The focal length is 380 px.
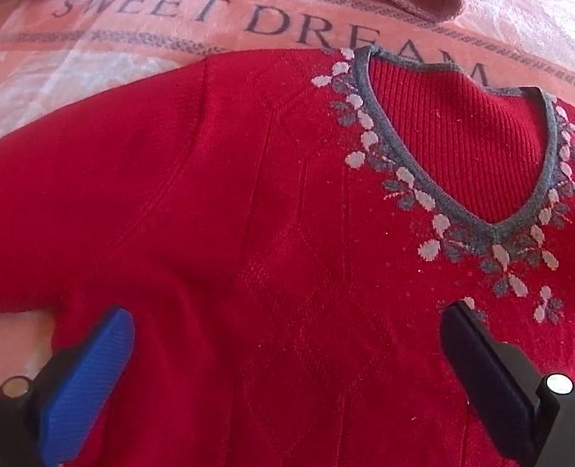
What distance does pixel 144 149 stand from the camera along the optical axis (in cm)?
20.6

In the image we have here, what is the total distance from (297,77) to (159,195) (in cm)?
12.3

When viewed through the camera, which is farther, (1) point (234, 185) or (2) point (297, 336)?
(1) point (234, 185)

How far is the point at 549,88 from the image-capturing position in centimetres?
26.2

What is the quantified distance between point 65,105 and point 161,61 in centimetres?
7.8

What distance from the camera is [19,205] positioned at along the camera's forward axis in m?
0.184

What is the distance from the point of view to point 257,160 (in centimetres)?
21.1

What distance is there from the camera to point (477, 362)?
0.089 m

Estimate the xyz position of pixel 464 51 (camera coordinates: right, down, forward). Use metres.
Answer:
(0.153, -0.152, 0.274)

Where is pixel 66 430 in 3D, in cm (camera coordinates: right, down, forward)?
(-5.0, 4.7, 6.8)

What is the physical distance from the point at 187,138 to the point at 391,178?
121 millimetres

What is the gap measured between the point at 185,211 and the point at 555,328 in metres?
0.213

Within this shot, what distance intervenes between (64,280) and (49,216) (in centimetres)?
4.2

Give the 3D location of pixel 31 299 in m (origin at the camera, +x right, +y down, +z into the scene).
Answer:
(-0.131, 0.038, 0.163)

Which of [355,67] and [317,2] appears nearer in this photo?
[355,67]

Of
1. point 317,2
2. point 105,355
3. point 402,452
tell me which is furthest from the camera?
point 317,2

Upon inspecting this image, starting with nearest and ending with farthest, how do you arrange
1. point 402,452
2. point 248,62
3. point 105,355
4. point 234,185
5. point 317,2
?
point 105,355, point 402,452, point 234,185, point 248,62, point 317,2

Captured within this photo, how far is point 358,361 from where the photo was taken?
16.2 centimetres

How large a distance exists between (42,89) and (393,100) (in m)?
0.262

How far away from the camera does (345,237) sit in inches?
7.57

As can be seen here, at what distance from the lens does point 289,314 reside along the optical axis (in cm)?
17.2

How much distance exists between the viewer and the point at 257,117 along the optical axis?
22.4 centimetres

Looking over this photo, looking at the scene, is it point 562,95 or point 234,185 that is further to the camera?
point 562,95
